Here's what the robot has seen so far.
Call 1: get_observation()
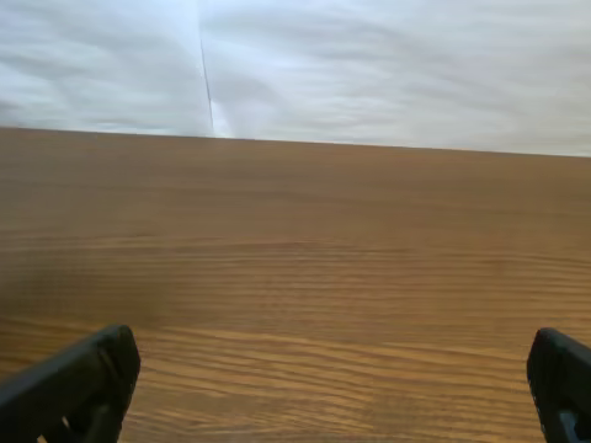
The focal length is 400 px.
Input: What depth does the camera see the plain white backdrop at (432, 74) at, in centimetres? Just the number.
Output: 55.2
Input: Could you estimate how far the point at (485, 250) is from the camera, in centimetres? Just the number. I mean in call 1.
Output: 39.7
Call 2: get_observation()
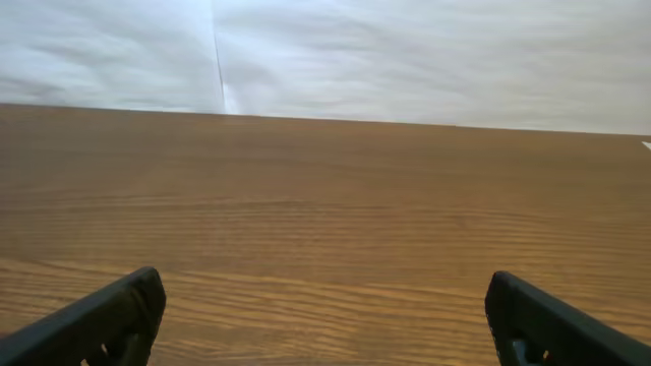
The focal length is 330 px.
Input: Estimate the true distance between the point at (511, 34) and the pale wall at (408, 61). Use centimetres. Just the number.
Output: 16.2
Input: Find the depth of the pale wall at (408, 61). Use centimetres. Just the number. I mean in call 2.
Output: 56.6
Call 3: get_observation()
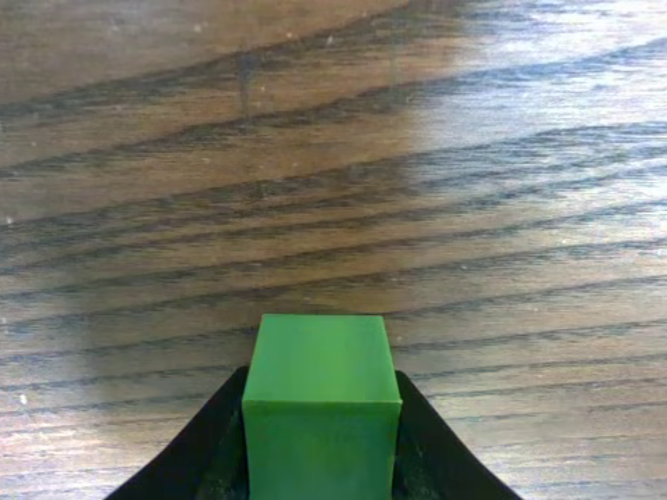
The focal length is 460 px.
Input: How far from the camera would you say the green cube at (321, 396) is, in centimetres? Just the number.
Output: 7.6
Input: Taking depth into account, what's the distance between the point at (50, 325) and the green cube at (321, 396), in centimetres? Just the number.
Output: 6.4
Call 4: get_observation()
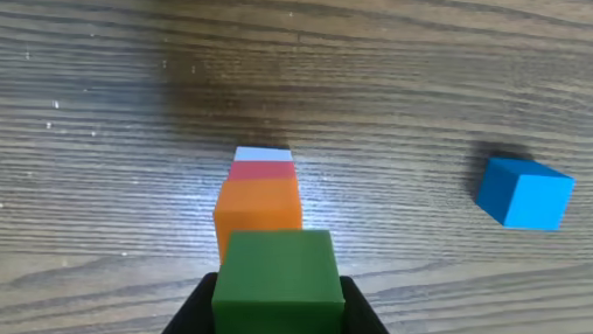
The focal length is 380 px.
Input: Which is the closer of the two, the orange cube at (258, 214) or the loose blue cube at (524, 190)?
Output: orange cube
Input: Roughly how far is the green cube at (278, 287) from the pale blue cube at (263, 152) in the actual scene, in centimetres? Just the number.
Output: 10.0
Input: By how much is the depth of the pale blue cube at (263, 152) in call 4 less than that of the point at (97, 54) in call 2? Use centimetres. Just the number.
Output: 42.7
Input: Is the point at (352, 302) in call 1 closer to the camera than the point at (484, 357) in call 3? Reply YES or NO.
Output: NO.
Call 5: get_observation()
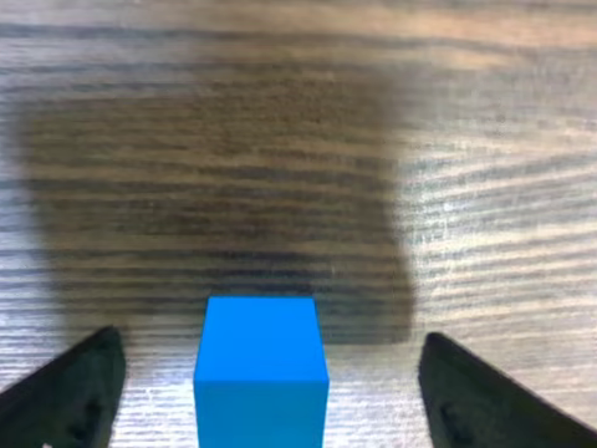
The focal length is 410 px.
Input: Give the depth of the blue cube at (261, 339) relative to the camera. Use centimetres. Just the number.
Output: 8.5
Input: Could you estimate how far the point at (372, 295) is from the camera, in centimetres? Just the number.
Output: 10.2
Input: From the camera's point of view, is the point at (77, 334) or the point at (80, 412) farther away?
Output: point at (77, 334)
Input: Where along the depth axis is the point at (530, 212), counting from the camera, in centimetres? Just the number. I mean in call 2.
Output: 40.8
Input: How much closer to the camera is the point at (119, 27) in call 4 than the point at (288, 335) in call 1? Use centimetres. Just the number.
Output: 15.3
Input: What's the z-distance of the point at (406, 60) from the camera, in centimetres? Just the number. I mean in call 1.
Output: 54.9
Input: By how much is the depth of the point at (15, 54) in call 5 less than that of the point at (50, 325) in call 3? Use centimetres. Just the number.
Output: 2.4
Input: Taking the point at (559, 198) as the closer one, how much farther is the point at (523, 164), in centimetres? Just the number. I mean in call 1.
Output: 8.0
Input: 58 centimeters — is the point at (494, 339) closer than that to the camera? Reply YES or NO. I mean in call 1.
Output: YES.
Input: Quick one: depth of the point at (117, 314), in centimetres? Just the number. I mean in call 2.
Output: 7.8
